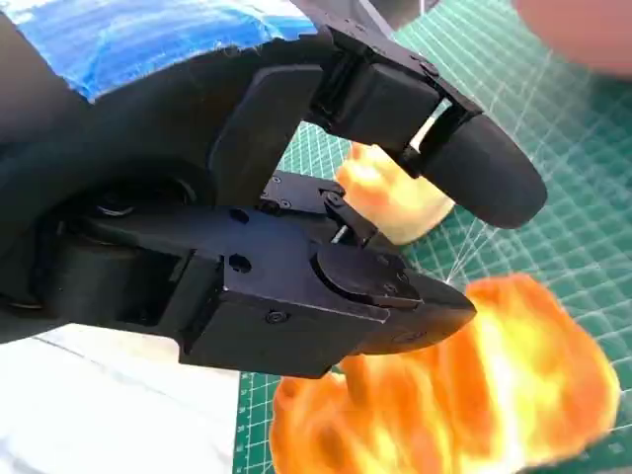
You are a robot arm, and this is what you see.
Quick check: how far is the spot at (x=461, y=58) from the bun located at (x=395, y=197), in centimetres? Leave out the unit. 18.7
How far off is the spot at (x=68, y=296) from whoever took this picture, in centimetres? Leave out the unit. 6.0
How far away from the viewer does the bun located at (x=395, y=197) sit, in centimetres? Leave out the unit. 20.4
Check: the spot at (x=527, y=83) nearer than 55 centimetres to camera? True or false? true
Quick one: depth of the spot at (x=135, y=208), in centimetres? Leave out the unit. 6.1
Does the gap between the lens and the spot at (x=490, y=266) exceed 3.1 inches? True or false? true
